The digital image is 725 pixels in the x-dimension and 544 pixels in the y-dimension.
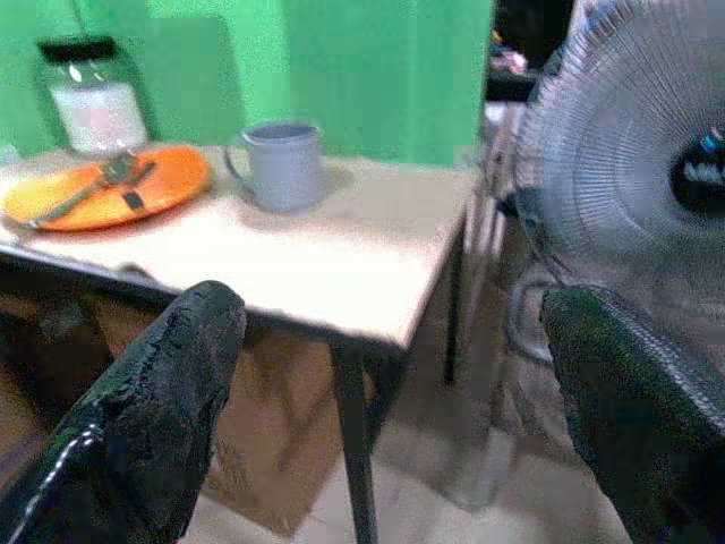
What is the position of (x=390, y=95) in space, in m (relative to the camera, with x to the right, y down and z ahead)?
(0.033, -0.212, 0.569)

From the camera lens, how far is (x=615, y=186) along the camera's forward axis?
54.8 cm

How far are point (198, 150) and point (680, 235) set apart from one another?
0.652 metres

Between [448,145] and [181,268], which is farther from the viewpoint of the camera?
[448,145]

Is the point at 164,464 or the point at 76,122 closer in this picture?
the point at 164,464

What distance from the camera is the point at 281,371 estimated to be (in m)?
0.662

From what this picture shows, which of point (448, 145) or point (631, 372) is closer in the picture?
point (631, 372)

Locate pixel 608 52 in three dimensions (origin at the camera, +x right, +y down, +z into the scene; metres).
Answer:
(0.279, -0.244, 0.521)

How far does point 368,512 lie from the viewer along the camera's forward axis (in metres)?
0.567

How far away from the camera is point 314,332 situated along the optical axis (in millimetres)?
348

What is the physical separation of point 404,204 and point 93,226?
1.096 feet

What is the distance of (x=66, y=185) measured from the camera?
57.1cm

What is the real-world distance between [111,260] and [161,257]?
1.86 inches

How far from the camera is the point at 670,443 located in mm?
62

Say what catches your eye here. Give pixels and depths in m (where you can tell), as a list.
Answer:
- flat orange plate [172, 175]: 0.585 m
- lidded glass jar [97, 102]
- pale table [341, 255]: 0.424 m
- grey handled mug [280, 166]: 0.472 m

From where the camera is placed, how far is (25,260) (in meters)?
0.455

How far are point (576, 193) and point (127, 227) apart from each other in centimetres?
53.3

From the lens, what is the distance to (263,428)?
2.187 feet
